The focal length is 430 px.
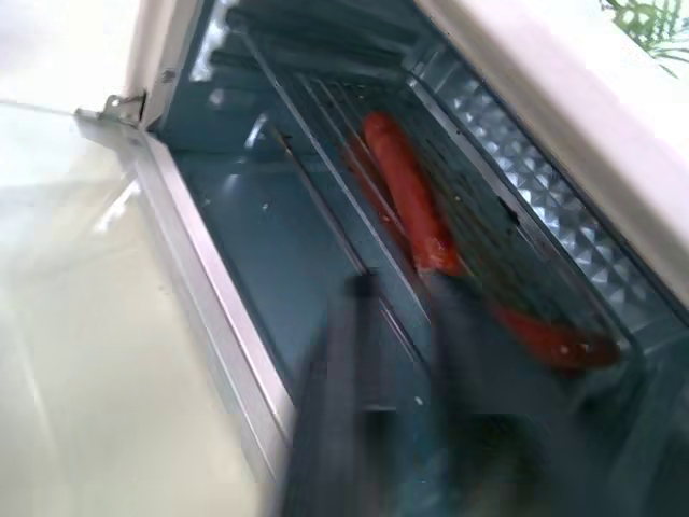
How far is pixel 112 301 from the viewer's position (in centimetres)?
21.6

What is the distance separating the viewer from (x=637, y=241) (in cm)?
10.9

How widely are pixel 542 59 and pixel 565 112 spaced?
16 millimetres

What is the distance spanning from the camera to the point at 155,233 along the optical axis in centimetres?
25.4

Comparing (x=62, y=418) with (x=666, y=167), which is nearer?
(x=666, y=167)

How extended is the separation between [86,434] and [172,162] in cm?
14.6

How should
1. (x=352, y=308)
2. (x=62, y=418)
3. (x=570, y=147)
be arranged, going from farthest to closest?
(x=62, y=418)
(x=570, y=147)
(x=352, y=308)

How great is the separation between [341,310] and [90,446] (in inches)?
6.04

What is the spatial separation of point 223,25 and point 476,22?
0.16 meters

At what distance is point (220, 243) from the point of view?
0.24 m

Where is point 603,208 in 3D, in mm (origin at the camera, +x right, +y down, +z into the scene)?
(70, -13, 112)

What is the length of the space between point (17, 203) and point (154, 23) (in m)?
0.12

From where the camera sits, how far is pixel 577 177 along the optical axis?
0.380ft

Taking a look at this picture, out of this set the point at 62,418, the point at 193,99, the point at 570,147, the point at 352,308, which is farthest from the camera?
the point at 193,99

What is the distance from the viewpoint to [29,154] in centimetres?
24.3

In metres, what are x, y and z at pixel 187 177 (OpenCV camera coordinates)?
(-0.091, -0.049, 0.255)

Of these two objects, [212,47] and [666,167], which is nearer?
[666,167]

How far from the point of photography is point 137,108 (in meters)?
0.24

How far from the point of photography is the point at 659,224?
0.10 meters

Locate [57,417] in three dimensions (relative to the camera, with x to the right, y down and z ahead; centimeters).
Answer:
(-11.5, 6.5, 17.2)

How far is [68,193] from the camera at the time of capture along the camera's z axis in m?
0.24

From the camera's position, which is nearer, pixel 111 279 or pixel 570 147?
pixel 570 147

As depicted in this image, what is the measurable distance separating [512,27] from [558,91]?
2.2 cm
